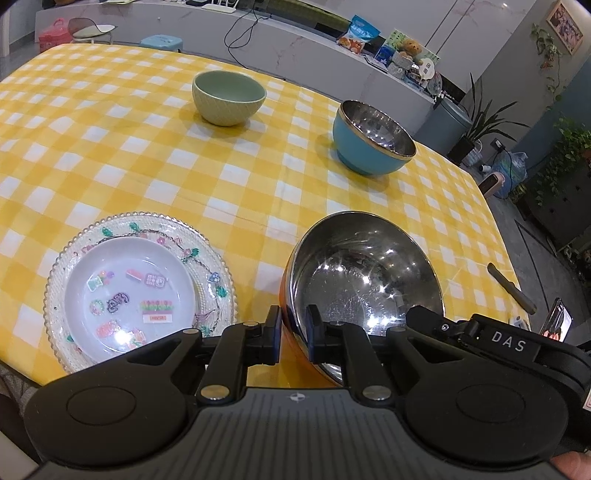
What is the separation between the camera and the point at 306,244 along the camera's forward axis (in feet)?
0.566

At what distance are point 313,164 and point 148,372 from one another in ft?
1.081

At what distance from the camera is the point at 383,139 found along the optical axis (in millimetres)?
381

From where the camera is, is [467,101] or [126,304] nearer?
[126,304]

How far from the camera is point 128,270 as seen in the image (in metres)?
0.176

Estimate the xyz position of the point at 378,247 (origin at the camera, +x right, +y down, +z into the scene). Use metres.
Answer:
(0.064, 0.001, 0.208)

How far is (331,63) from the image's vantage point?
4.393ft

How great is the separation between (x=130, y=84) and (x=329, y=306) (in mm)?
427

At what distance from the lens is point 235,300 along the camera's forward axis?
198 millimetres

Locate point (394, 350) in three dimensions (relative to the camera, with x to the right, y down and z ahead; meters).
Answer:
(0.033, 0.035, 0.085)

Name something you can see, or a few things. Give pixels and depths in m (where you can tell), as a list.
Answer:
- pale green ceramic bowl (229, 96)
- blue steel-lined bowl (373, 142): 0.311 m
- yellow-and-white checked tablecloth (155, 158): 0.260 m

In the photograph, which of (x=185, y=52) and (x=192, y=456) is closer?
(x=192, y=456)

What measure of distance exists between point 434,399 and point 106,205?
27.1 cm

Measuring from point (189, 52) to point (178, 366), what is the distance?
181.2 cm

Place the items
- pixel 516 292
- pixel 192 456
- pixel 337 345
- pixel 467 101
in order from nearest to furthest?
1. pixel 192 456
2. pixel 337 345
3. pixel 516 292
4. pixel 467 101

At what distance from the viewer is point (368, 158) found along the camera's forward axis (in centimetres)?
33.6

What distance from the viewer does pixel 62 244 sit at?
17.3 centimetres

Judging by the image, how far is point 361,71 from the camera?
4.452ft
